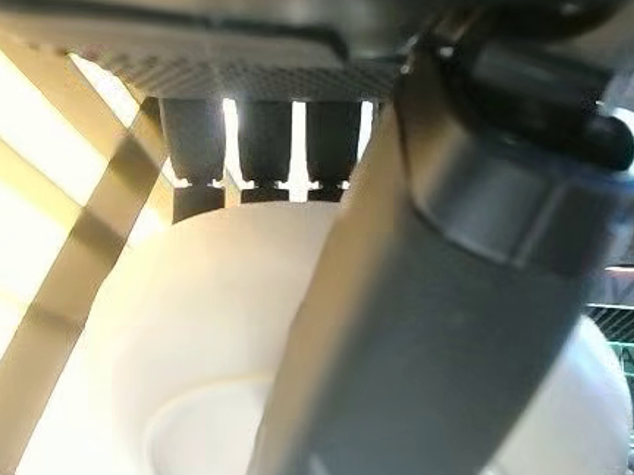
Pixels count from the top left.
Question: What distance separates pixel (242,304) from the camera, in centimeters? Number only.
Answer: 8.2

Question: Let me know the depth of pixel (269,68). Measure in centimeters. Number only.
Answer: 6.9

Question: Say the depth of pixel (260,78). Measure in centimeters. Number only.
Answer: 7.4

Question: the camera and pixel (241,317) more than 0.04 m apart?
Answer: yes

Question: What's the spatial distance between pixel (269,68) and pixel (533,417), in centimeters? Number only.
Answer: 8.3

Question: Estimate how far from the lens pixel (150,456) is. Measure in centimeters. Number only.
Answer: 9.7

